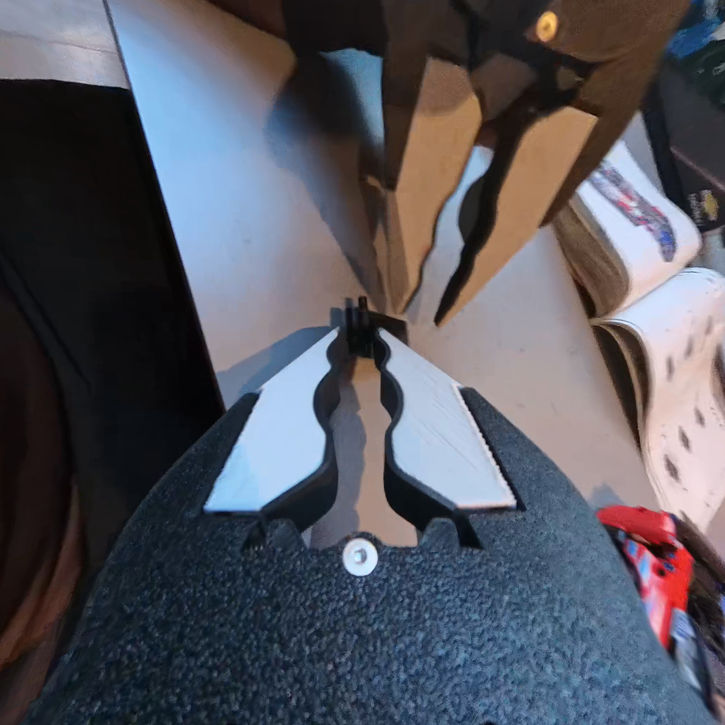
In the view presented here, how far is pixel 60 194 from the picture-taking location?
192mm

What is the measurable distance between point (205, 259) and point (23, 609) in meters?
0.19

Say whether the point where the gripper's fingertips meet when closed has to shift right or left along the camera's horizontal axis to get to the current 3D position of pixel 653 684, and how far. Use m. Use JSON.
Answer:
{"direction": "right", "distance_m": 0.041}

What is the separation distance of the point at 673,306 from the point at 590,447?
16.2 cm

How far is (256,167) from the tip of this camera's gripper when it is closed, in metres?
0.10

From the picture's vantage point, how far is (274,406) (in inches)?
3.51

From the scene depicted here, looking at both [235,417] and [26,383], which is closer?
[235,417]

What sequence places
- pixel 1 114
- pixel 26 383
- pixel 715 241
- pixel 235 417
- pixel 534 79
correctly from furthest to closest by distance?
1. pixel 715 241
2. pixel 1 114
3. pixel 26 383
4. pixel 534 79
5. pixel 235 417

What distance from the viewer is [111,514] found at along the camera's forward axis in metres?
0.18

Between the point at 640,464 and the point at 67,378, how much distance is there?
460mm

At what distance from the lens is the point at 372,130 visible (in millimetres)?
198

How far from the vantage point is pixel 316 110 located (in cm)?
18.0

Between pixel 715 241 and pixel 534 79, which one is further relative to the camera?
pixel 715 241

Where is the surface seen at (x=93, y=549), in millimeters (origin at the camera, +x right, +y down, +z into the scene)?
(-154, 107, 174)

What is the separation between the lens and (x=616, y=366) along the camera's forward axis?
294 mm

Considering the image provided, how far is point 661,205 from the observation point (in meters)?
0.32

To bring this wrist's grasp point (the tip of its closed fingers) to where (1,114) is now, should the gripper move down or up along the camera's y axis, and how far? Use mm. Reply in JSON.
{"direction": "up", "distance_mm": 138}

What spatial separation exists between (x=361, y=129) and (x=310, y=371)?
17.6cm

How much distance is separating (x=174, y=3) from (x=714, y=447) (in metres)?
0.62

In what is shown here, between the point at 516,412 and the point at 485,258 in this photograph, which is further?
the point at 516,412

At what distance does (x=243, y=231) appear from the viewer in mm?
152

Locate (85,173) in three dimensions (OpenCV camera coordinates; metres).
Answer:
(-0.181, -0.124, 0.199)

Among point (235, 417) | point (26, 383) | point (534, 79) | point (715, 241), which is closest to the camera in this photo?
point (235, 417)

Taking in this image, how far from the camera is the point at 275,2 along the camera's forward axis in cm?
15.8

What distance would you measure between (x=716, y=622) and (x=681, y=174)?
1.757 feet

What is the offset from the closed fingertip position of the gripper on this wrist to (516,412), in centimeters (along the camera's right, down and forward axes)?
(11.4, 5.1, 7.0)

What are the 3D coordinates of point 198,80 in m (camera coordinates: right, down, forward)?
(-0.082, -0.140, 0.151)
